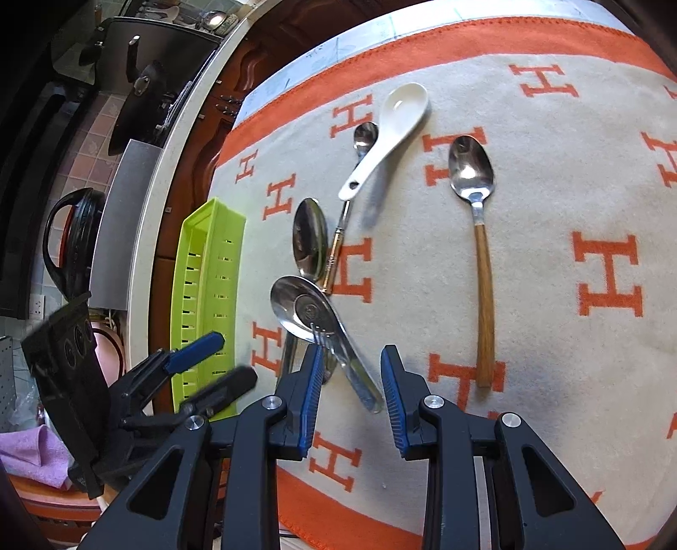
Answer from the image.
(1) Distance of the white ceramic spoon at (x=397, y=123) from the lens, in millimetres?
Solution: Maybe 163 millimetres.
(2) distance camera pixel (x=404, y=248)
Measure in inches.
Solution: Maybe 6.3 inches.
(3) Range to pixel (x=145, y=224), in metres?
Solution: Around 0.346 metres.
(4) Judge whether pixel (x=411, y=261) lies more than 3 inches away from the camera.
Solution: Yes
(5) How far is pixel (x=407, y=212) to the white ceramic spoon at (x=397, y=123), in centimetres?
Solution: Roughly 7.4 centimetres in a straight line.
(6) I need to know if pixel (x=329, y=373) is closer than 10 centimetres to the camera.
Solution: No
